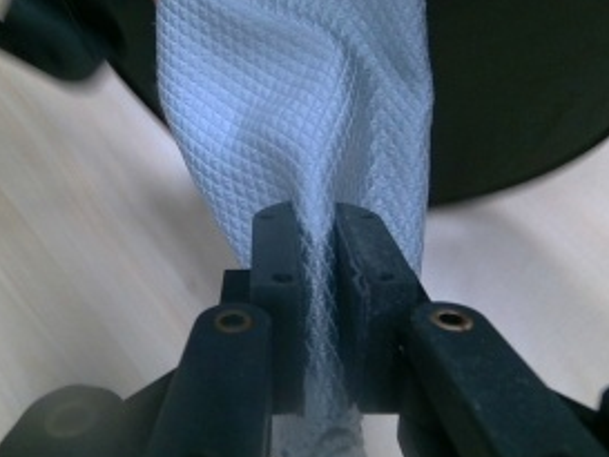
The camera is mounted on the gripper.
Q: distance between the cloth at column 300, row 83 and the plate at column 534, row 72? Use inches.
Approx. 3.9in.

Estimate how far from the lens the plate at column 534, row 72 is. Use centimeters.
Approx. 15.9cm.

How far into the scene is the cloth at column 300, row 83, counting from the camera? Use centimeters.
Approx. 9.8cm.

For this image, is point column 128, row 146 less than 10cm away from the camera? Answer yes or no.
No.

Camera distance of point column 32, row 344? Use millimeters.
Approx. 218mm.

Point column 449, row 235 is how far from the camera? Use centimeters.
Approx. 24.6cm.

